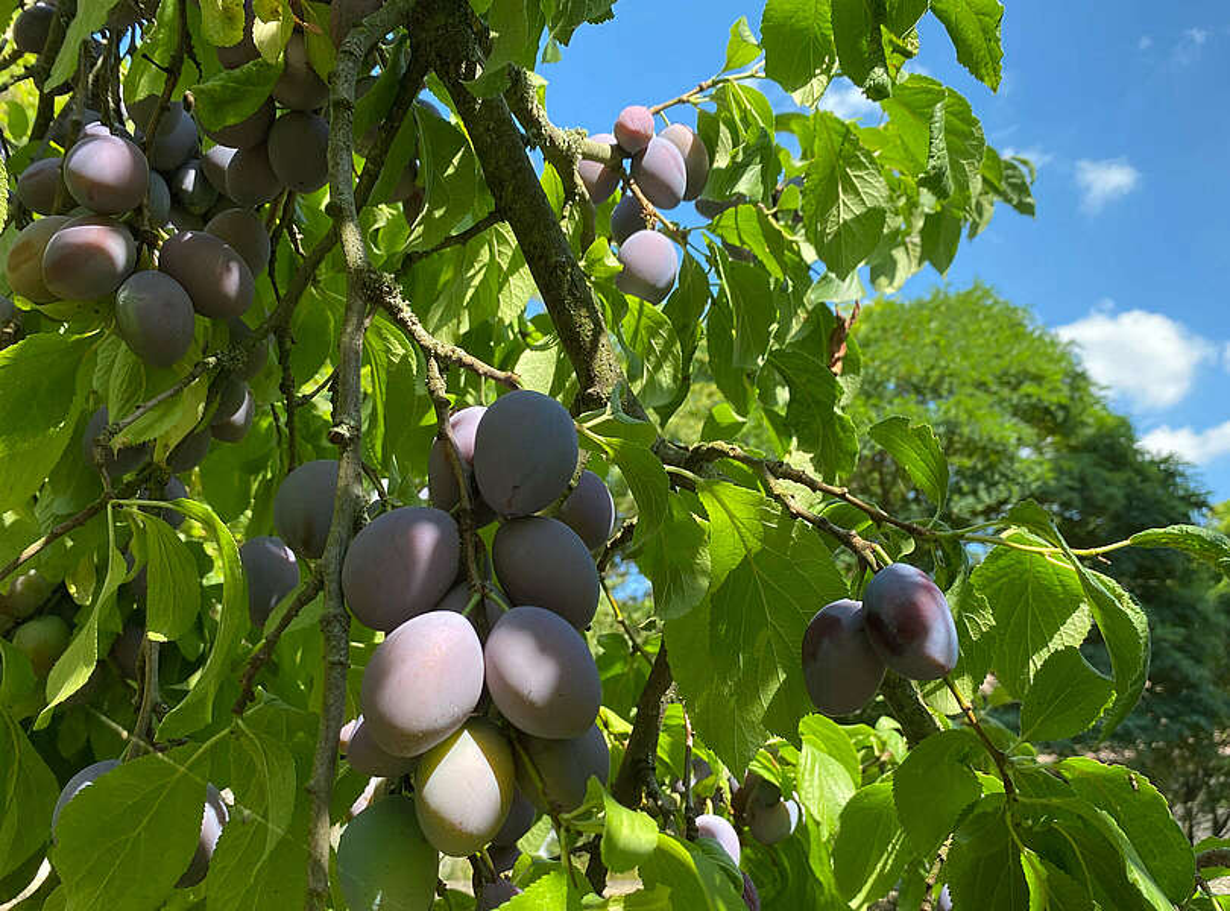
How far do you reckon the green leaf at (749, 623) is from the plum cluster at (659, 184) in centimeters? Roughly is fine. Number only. 33
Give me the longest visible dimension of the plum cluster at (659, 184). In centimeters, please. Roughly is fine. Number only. 9
